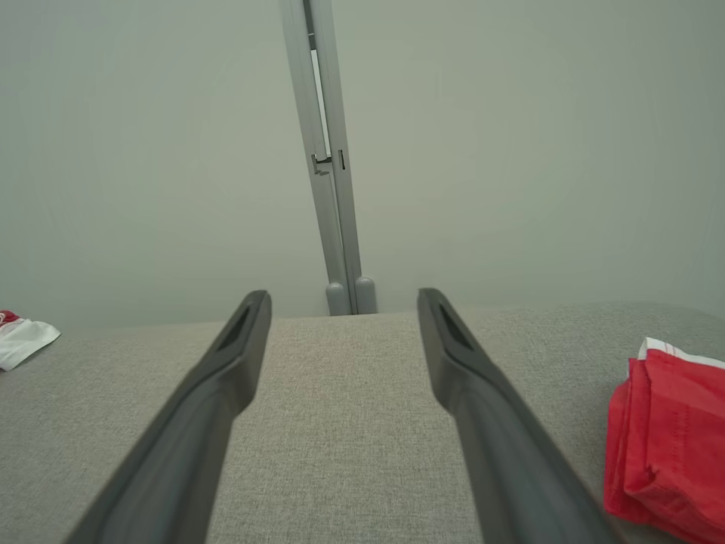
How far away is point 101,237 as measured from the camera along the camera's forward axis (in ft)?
2.267

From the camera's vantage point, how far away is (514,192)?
2.153 ft

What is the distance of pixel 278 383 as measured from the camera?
32.2 centimetres

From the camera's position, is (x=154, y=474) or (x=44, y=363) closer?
(x=154, y=474)

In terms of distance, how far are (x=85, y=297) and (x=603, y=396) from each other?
0.909 m

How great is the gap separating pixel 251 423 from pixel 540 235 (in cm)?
60.2

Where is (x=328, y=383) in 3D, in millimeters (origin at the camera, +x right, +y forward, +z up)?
(-30, 318, -97)

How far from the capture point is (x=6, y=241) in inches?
27.28

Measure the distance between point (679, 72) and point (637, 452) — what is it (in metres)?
0.637

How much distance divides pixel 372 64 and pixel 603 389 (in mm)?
515

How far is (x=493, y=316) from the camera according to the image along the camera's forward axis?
0.394 m

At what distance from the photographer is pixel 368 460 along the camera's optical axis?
24.6 centimetres

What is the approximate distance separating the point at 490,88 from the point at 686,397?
0.514 meters

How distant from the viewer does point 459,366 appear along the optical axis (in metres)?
0.085

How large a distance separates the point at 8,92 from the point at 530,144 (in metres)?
0.859

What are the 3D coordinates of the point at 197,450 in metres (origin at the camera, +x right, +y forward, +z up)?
(-0.030, 0.064, -0.033)

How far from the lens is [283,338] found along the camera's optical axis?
390mm

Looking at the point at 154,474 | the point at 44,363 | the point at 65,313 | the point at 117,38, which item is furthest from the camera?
the point at 65,313

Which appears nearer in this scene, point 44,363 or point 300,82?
point 44,363

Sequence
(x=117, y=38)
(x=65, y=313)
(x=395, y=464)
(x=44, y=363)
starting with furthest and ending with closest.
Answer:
(x=65, y=313) > (x=117, y=38) > (x=44, y=363) > (x=395, y=464)

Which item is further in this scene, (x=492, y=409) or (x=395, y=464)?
(x=395, y=464)

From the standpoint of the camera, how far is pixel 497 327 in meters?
0.375

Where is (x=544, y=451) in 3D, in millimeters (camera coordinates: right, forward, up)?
(32, 65, -31)
